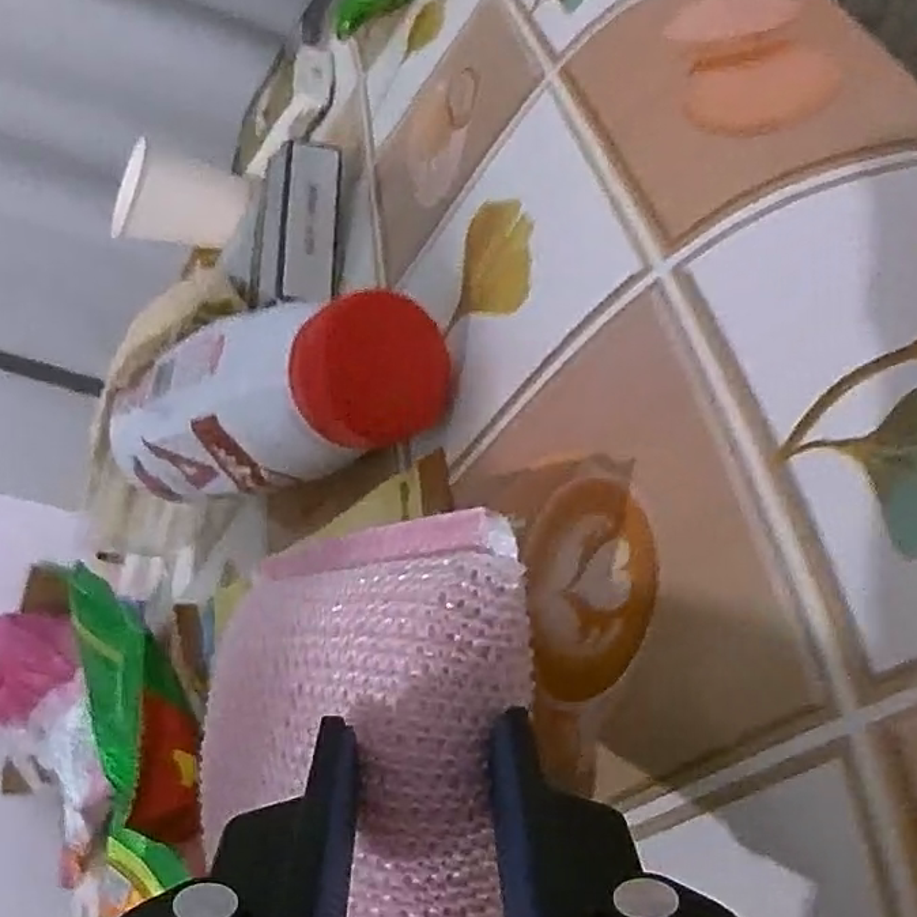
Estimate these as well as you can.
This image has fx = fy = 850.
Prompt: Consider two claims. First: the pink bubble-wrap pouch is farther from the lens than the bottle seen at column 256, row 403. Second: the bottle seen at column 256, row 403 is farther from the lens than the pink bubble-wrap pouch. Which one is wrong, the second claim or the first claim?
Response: The first claim.

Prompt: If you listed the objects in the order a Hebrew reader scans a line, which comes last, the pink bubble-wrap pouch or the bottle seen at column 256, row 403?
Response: The bottle.

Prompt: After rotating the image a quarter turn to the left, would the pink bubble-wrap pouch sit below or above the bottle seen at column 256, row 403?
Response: Above.

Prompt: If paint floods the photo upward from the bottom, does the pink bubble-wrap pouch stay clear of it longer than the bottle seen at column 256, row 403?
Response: No.

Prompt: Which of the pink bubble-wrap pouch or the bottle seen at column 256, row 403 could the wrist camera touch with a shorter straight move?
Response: The pink bubble-wrap pouch.

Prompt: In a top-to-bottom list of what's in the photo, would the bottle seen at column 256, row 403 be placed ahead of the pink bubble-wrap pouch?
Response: Yes.

